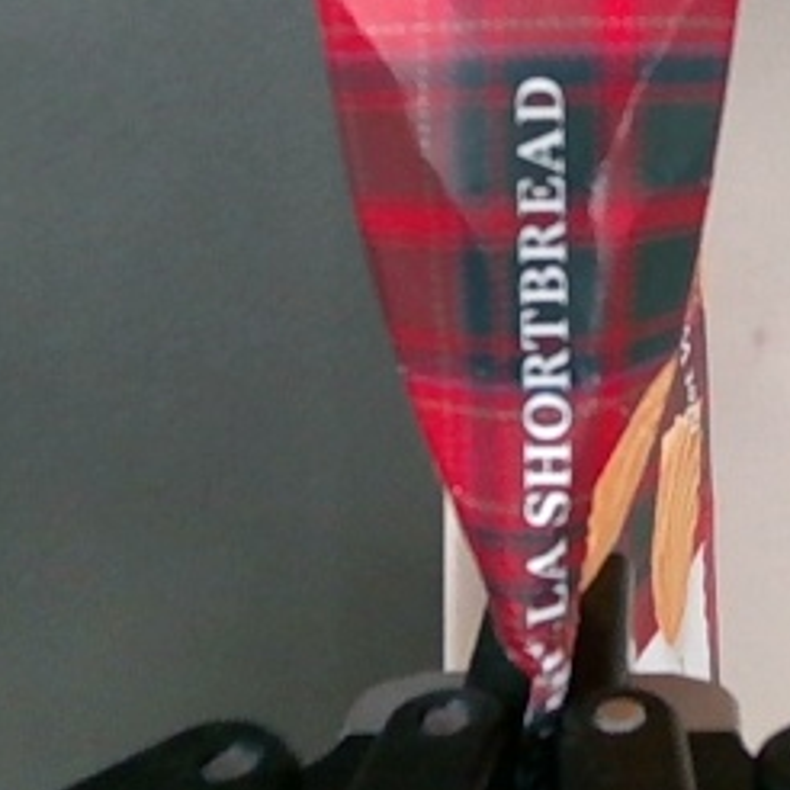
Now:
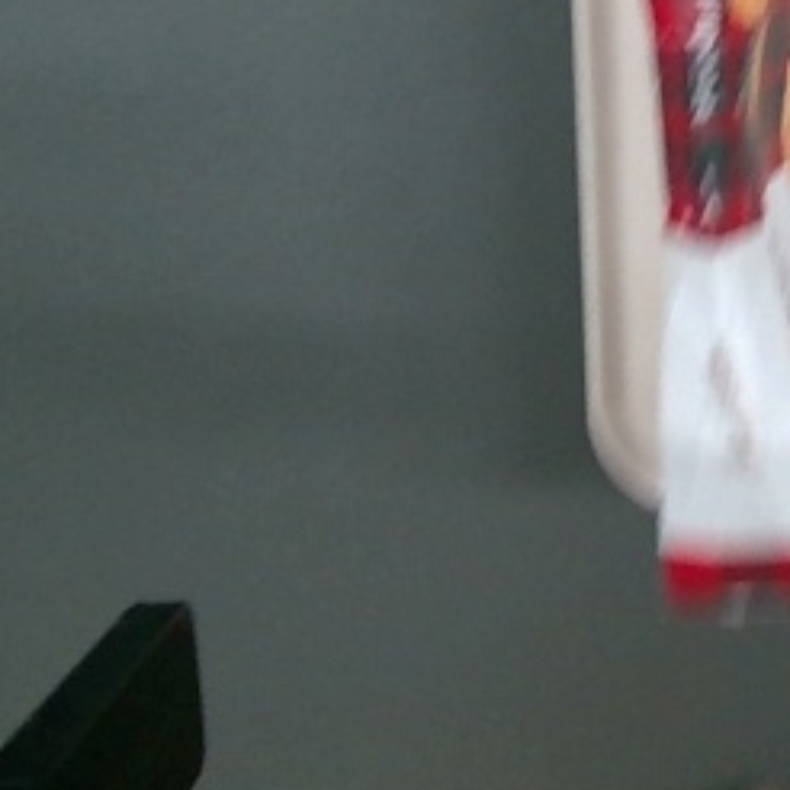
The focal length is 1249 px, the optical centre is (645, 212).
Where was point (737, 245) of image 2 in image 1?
hidden
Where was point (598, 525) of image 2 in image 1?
out of view
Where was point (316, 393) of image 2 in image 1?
[89, 717]
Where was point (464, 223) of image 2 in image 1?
[292, 514]
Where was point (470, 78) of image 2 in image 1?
[308, 336]
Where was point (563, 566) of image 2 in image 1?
out of view
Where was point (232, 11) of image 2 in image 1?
out of view
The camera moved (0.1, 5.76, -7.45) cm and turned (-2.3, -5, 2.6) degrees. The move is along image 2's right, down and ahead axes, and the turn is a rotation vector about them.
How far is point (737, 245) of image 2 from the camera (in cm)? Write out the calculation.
Match in image 1: hidden, so can't triangulate
Depth ≈ 26.2 cm
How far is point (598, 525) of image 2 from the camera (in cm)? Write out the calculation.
Match in image 1: out of view, so can't triangulate
Depth ≈ 38.8 cm
